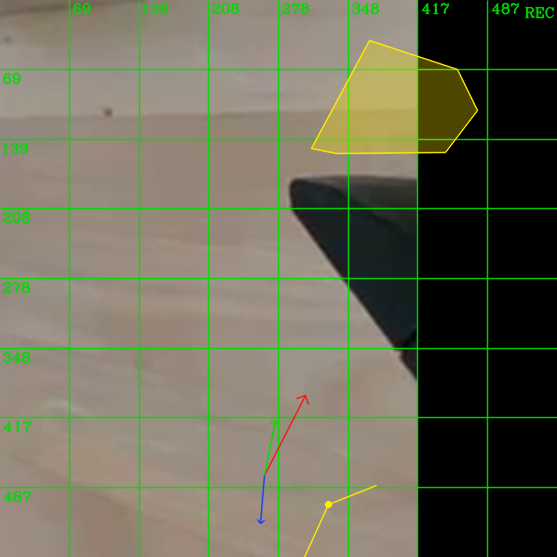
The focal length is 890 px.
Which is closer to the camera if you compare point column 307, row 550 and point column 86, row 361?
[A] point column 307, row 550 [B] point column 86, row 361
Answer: [A]
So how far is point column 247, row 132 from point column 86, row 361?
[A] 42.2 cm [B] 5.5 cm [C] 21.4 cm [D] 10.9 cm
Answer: [D]
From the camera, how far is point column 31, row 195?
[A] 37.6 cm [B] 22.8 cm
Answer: [A]
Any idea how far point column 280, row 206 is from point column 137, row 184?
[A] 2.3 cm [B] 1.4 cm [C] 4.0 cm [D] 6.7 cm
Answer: [D]
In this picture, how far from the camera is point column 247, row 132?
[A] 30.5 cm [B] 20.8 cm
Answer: [A]
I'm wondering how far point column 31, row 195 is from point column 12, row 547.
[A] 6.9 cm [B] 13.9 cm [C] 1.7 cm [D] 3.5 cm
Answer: [B]
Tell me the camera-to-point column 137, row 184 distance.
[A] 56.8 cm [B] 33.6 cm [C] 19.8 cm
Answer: [B]
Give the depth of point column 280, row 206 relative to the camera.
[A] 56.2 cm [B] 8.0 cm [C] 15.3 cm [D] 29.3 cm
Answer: [D]
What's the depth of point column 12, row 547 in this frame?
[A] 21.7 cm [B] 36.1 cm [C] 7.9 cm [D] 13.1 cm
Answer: [B]
